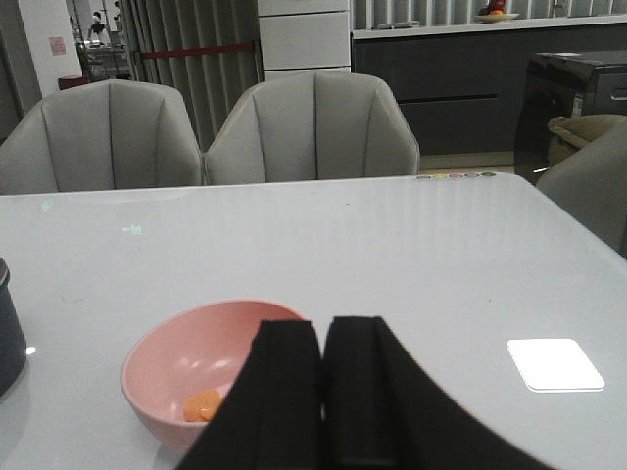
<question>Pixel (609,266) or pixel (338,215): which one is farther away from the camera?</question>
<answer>pixel (338,215)</answer>
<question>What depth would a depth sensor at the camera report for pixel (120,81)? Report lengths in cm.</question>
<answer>approx. 117.8 cm</answer>
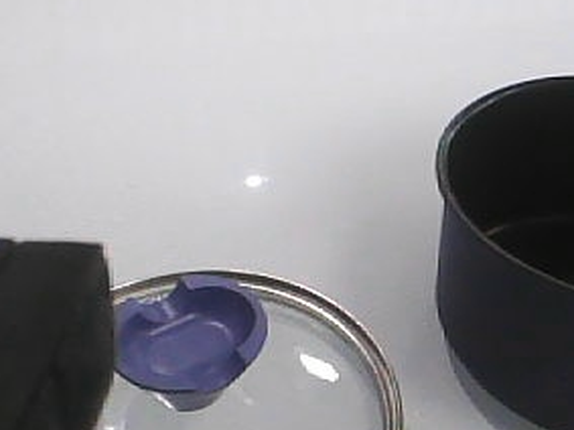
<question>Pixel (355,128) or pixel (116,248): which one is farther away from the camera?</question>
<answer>pixel (355,128)</answer>
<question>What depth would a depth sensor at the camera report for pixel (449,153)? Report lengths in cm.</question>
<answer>approx. 44.1 cm</answer>
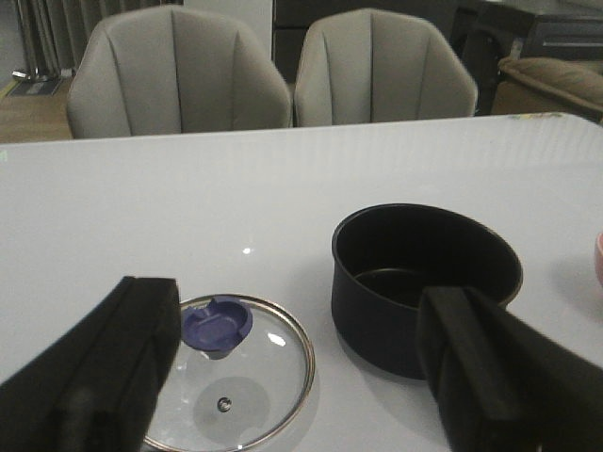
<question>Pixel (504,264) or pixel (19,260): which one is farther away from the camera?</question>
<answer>pixel (19,260)</answer>
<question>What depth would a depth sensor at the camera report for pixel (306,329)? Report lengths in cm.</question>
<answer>approx. 46.3 cm</answer>
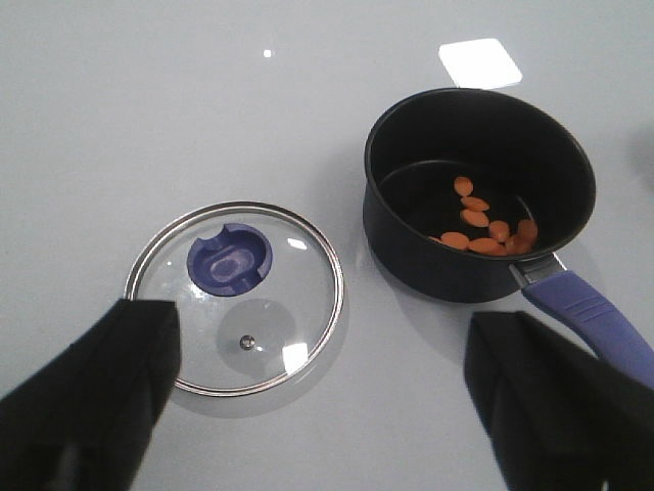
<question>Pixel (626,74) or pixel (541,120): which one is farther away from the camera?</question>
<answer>pixel (626,74)</answer>
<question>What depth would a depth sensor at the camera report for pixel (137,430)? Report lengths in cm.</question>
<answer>approx. 7.6 cm</answer>
